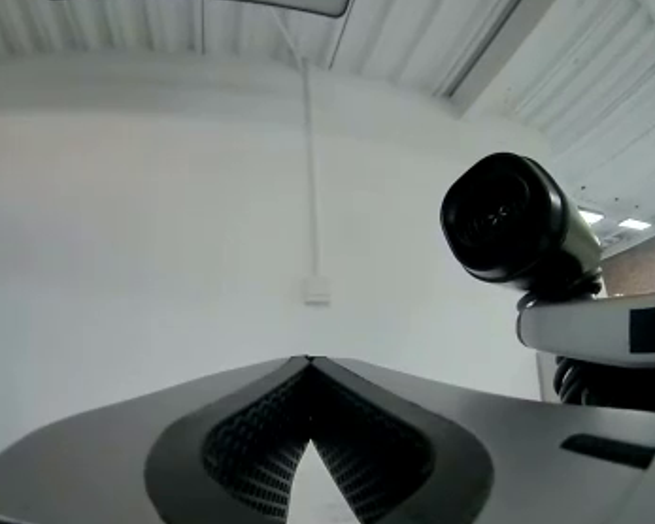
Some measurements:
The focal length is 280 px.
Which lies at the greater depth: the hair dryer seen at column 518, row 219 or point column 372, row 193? Point column 372, row 193
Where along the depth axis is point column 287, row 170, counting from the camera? Around 108.6 cm
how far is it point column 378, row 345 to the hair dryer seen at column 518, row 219 Around 90.8 cm
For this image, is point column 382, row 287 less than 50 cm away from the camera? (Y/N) N
